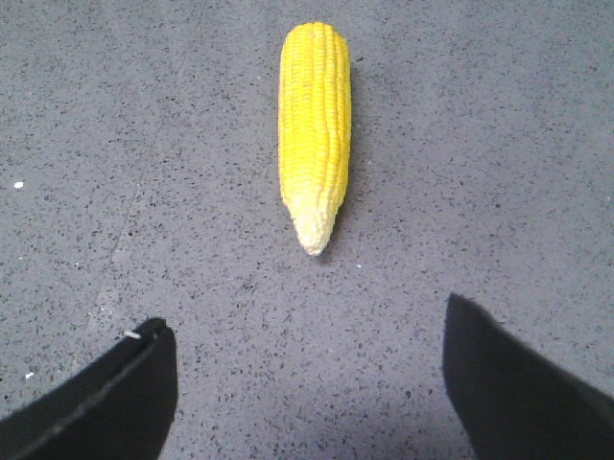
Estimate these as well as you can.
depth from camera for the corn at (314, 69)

31.5 cm

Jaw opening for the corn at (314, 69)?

4.4 cm

